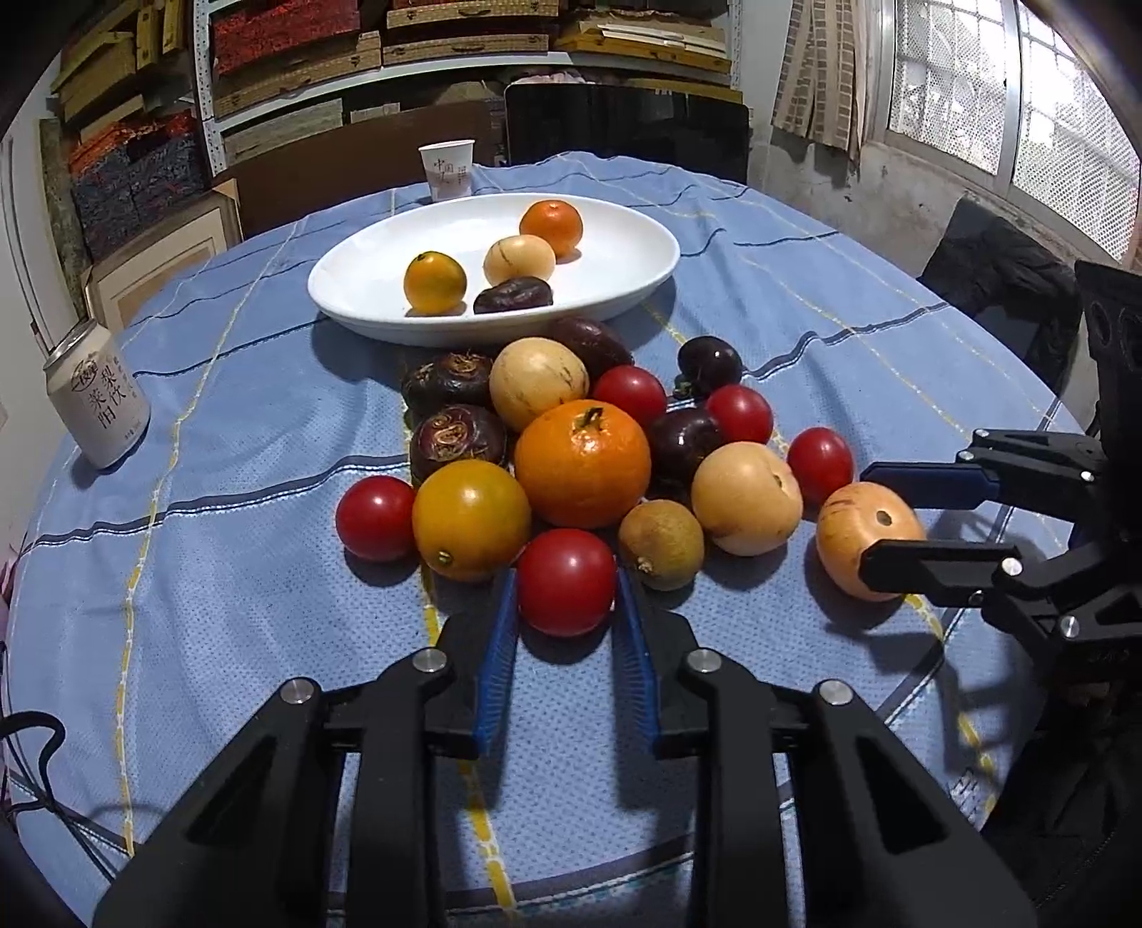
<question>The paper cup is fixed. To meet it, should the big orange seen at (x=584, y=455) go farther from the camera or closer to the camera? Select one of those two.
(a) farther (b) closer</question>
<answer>a</answer>
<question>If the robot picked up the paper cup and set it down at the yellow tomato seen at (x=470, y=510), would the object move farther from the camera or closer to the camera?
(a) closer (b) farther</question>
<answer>a</answer>
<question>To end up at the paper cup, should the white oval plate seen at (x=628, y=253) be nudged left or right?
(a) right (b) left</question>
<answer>b</answer>
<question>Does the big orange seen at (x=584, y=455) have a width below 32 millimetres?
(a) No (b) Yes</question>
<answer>a</answer>
